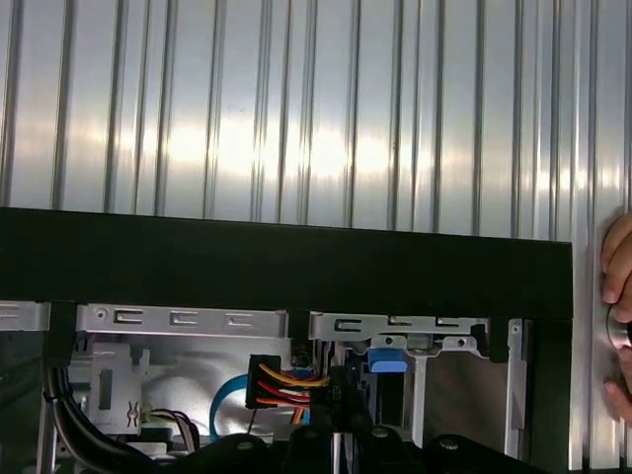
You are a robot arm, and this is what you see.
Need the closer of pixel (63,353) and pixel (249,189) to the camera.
Pixel (63,353)
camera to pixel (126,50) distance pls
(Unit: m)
0.324 m
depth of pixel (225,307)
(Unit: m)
0.159 m
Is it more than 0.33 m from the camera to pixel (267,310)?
No
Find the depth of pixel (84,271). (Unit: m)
0.152 m
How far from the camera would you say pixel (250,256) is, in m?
0.160 m
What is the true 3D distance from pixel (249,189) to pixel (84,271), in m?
0.194 m
